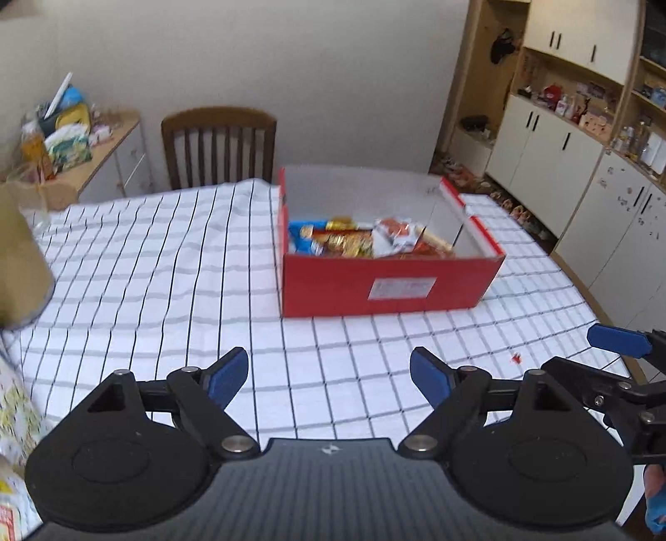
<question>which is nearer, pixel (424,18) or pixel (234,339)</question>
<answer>pixel (234,339)</answer>
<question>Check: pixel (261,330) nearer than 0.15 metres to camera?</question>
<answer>no</answer>
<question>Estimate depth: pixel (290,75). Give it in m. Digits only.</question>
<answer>0.951</answer>
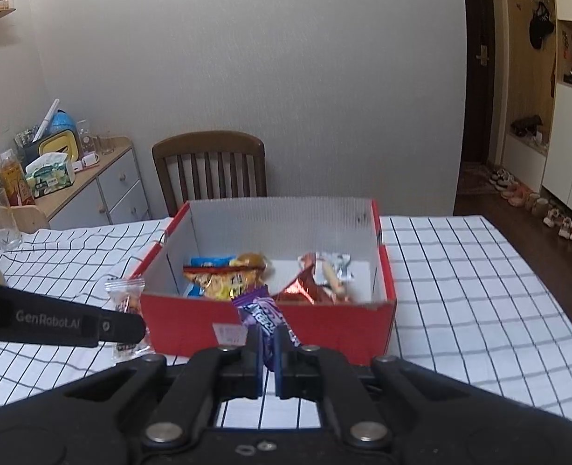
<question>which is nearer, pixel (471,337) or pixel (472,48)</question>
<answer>pixel (471,337)</answer>
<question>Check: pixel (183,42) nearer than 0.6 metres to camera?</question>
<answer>no</answer>
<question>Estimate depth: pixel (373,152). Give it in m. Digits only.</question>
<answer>1.232</answer>
